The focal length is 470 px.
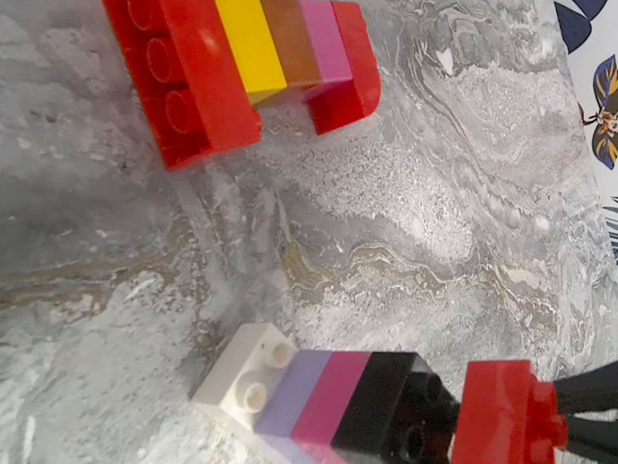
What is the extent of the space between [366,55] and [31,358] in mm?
159

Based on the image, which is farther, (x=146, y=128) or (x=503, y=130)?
(x=503, y=130)

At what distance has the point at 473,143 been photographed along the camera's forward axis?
12.95 inches

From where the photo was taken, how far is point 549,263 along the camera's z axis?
39.8cm

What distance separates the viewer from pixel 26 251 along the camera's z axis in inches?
6.03

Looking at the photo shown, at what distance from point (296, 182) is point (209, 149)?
6.3 cm

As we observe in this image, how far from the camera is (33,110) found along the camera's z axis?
160mm

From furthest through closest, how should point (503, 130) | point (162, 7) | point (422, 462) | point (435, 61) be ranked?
point (503, 130), point (435, 61), point (162, 7), point (422, 462)

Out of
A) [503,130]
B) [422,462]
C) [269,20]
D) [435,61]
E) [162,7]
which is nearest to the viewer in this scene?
[422,462]

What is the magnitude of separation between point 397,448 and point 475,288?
0.661 feet

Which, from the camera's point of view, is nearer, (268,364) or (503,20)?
(268,364)

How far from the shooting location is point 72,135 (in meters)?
0.17

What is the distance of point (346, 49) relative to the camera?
0.667 feet

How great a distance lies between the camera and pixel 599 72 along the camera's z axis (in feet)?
1.81

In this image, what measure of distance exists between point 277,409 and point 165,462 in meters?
0.04

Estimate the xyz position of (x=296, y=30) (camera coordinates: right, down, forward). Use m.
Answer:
(-0.002, -0.072, 0.186)

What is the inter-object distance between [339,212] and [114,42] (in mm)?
107

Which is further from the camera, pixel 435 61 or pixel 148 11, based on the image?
pixel 435 61

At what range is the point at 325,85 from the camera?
0.20 m

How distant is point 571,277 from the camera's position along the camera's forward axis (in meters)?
0.43

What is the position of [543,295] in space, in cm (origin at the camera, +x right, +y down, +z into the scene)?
(20.9, 5.3, 38.0)

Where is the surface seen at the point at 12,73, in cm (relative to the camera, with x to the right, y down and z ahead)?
(-8.0, -4.2, 15.8)

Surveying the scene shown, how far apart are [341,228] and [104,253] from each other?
0.338 feet
